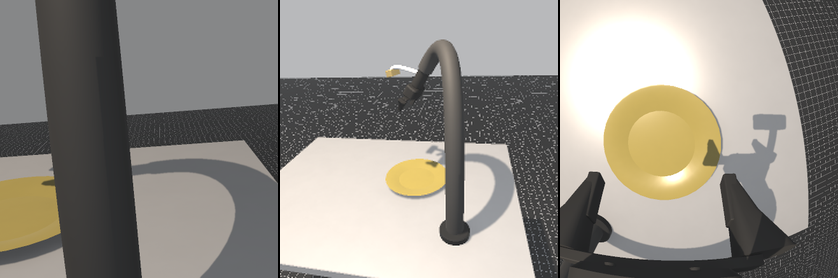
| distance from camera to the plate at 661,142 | 39.1 cm |
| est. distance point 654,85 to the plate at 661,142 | 11.6 cm |
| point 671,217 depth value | 43.7 cm |
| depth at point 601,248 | 45.6 cm |
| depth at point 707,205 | 43.4 cm |
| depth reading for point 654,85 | 35.3 cm |
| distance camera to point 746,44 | 36.0 cm |
